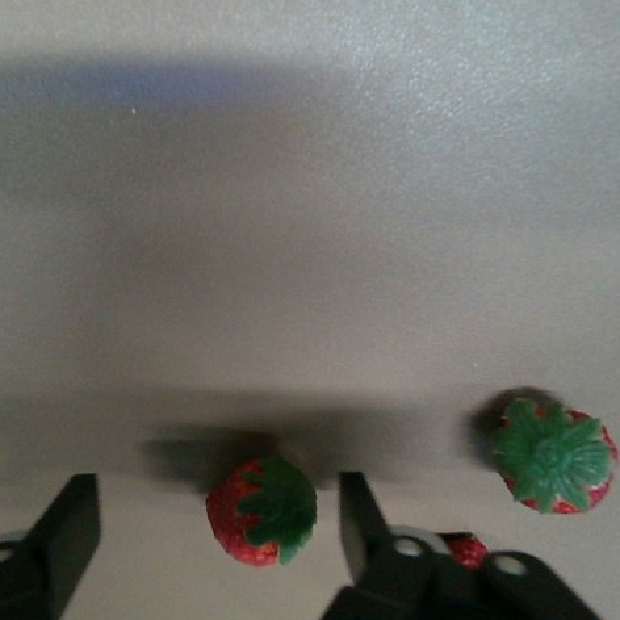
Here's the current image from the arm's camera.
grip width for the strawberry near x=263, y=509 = 3.2 centimeters
